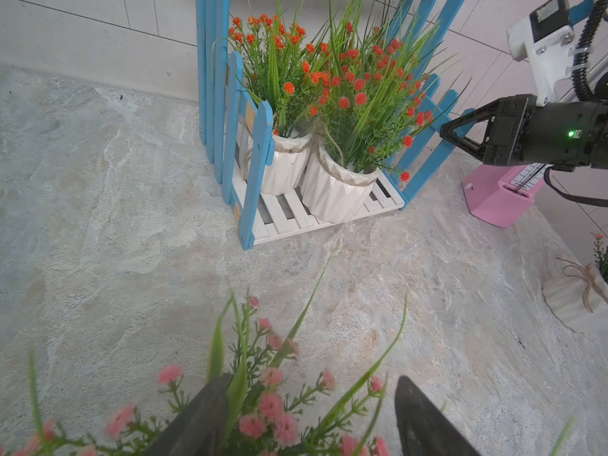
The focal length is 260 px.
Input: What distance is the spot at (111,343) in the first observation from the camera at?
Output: Around 22.7 cm.
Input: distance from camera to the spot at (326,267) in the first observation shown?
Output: Around 32.8 cm.
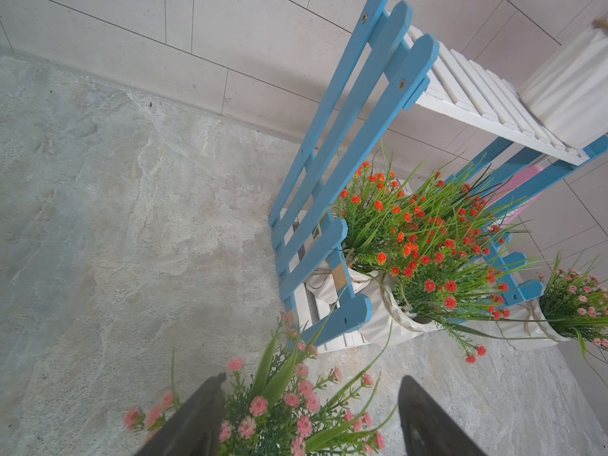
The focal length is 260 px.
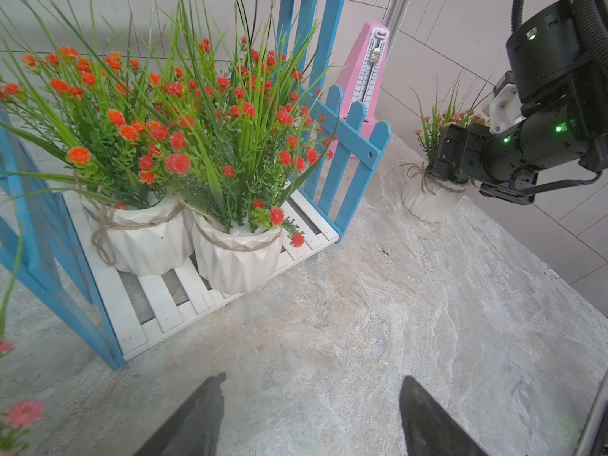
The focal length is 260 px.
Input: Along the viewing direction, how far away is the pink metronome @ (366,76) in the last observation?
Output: Around 43.7 cm.
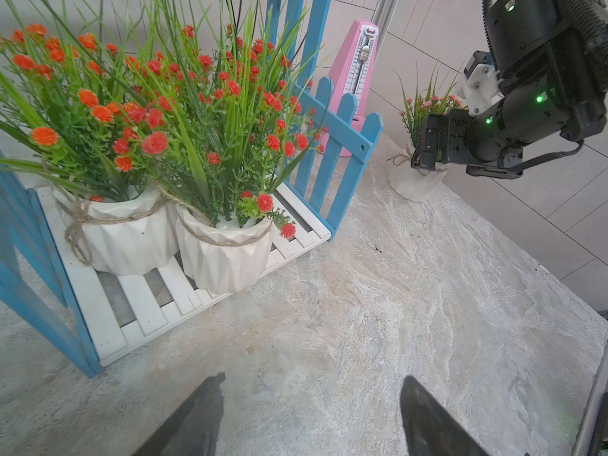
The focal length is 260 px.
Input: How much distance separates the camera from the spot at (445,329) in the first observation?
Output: Around 32.4 cm.
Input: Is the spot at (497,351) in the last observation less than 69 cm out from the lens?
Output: Yes.
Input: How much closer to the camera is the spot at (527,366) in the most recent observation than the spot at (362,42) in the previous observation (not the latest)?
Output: 11.1 cm.
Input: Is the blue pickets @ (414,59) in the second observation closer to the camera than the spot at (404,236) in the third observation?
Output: Yes.
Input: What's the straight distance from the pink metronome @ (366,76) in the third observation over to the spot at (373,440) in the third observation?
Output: Around 47.7 cm.
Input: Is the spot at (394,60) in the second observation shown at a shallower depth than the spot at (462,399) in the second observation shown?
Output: Yes.
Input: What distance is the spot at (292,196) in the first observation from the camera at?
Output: Around 36.1 cm.
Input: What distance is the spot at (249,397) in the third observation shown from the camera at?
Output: Around 22.9 cm.
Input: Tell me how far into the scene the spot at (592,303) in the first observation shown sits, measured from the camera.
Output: Around 34.8 cm.
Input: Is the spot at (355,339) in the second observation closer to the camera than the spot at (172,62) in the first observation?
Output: Yes.
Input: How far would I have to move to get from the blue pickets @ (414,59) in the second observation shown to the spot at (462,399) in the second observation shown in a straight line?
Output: Around 43.8 cm.
